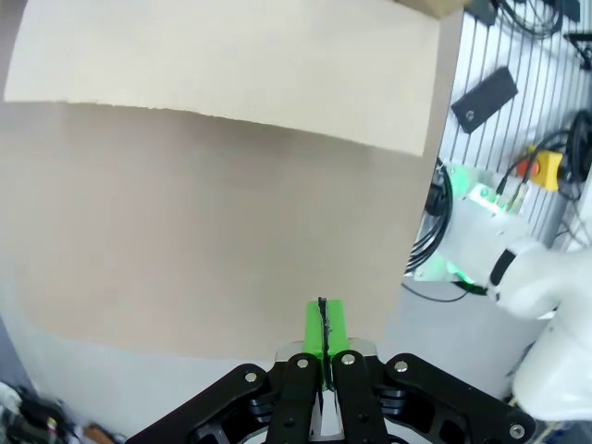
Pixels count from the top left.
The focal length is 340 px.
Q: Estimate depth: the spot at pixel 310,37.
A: about 21.4 cm
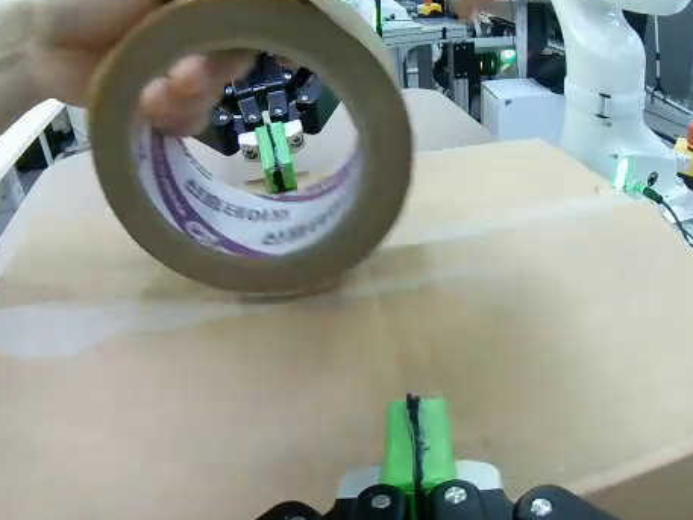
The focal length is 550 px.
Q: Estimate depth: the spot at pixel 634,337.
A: about 18.3 cm
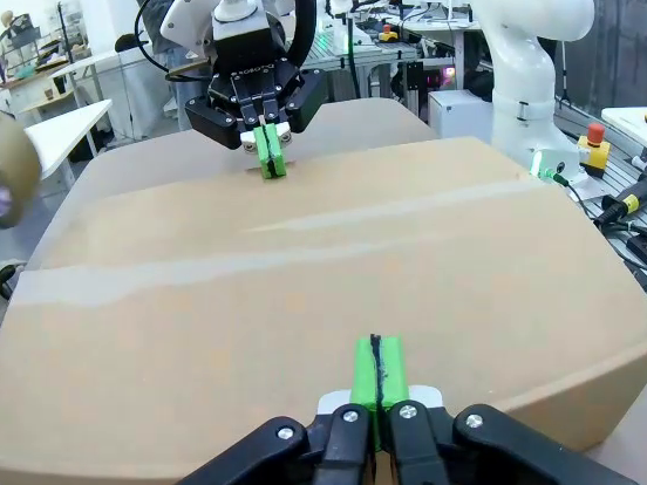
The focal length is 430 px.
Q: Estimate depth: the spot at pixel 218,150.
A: about 66.1 cm
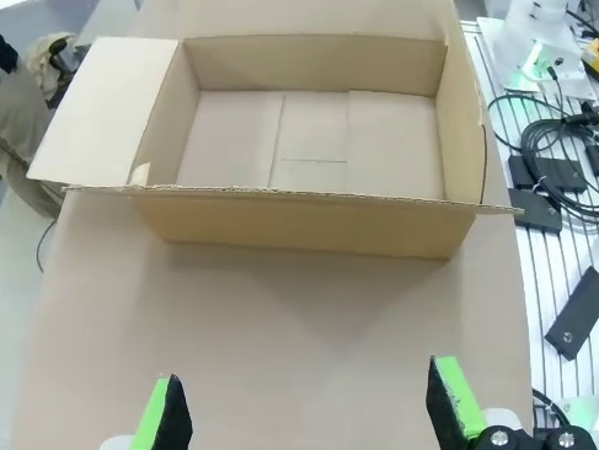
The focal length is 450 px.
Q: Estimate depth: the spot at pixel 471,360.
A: about 44.1 cm
